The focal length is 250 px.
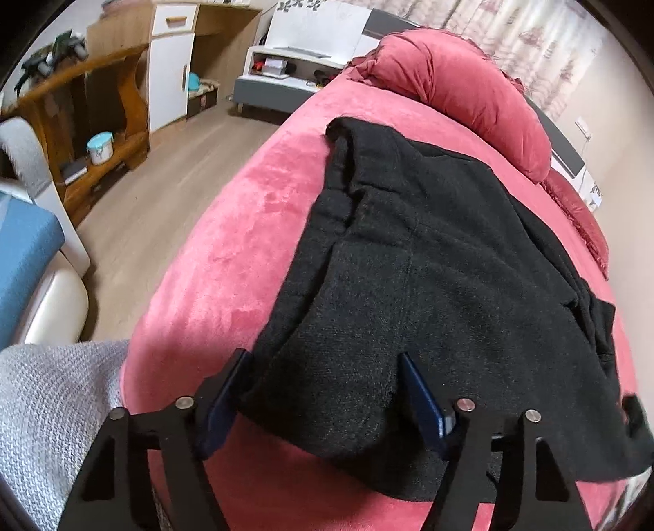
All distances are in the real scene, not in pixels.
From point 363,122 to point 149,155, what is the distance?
110.0cm

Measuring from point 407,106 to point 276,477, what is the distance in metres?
0.711

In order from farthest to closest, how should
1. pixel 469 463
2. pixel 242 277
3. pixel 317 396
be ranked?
pixel 242 277 > pixel 317 396 > pixel 469 463

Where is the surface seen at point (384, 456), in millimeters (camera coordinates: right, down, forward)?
(26, 76, 89)

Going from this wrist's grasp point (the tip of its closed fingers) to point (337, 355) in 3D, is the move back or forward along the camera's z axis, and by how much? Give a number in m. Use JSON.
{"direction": "back", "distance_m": 0.033}

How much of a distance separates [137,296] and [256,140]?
918 millimetres

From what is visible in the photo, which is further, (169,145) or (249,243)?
(169,145)

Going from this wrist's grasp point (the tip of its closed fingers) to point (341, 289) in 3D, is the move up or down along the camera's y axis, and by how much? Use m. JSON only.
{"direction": "up", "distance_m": 0.032}

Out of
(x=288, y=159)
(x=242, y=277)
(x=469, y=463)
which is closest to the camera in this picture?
(x=469, y=463)

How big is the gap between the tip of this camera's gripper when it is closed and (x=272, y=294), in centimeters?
4.2

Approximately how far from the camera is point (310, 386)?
0.091 metres

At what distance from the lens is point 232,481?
83 mm

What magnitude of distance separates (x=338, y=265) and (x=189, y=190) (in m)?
0.877

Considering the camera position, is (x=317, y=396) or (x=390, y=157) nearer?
(x=317, y=396)

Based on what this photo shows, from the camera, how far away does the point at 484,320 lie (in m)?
0.132

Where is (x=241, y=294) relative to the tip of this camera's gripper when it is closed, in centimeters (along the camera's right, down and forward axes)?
(-4.7, -2.8, 0.6)

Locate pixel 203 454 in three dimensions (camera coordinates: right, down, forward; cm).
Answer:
(-3.5, 5.0, 5.4)

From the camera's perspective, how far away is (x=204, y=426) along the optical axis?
6.0 centimetres

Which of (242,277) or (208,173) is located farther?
(208,173)

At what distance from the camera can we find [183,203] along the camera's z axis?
734 mm

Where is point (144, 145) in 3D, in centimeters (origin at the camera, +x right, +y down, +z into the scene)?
(-76.2, -58.2, 73.1)

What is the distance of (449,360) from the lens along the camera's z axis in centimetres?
11.8

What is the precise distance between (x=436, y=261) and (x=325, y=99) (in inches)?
15.19

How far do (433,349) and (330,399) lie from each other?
2.50 inches

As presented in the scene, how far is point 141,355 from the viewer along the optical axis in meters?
0.104

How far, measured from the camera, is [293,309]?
5.03 inches

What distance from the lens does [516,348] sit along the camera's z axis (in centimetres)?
12.8
